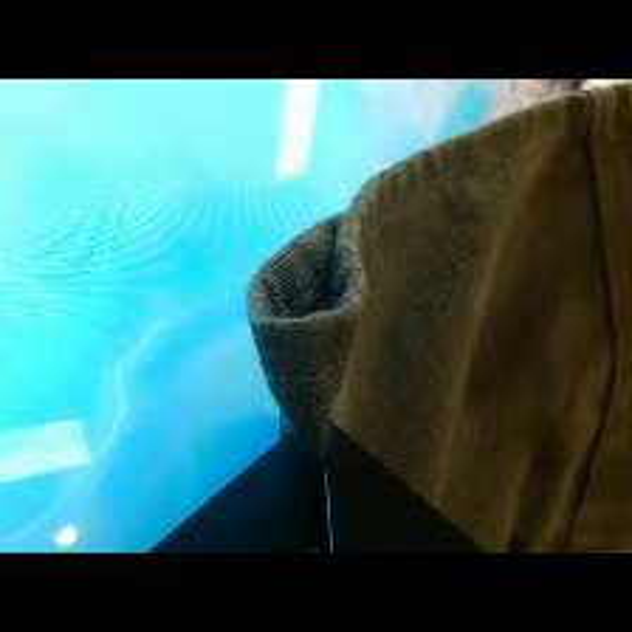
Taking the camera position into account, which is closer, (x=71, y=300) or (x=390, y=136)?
(x=71, y=300)

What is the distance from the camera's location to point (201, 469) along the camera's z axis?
213 millimetres

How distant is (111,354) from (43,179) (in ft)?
0.161

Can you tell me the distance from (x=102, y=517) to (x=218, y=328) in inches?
2.49

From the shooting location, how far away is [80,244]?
0.164 meters

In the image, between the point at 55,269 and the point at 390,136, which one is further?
the point at 390,136

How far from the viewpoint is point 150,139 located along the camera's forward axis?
170 mm

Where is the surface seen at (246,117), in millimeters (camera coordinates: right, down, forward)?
(-14, -59, 191)

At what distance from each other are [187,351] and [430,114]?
134 millimetres

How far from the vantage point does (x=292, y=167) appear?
0.210 metres

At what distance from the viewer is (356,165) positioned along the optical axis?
0.765ft

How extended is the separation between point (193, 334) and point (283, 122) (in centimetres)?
6.9

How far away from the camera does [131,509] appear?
0.196 metres

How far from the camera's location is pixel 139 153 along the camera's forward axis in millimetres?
169

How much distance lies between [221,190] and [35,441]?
0.084 meters

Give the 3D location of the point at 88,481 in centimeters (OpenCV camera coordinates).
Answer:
(-5.6, 4.2, 18.3)

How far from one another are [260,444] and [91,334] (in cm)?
7.9

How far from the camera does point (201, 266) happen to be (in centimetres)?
19.4

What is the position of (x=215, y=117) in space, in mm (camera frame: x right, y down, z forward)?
(-22, -57, 183)

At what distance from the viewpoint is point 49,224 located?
15.7 centimetres
